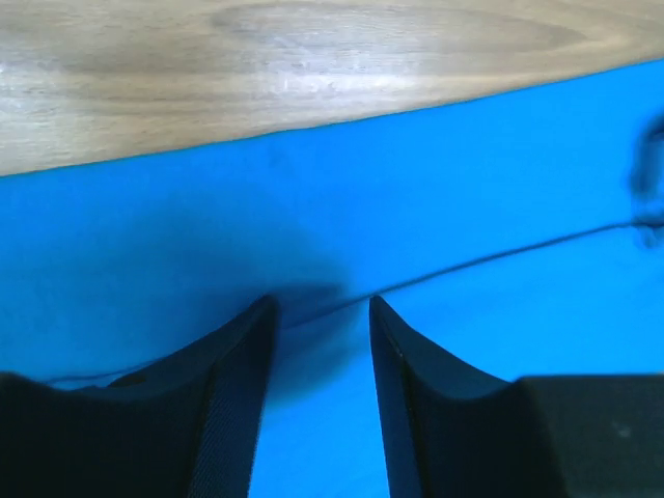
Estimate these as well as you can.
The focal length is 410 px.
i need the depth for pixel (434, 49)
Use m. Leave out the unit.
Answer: 0.150
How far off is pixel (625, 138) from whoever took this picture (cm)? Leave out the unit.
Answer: 20.0
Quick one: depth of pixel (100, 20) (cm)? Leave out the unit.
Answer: 10.8
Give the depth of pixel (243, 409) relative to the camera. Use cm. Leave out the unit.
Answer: 9.8
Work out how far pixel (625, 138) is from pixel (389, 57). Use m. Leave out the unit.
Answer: 0.138
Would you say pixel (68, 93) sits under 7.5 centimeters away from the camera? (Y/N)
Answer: N.
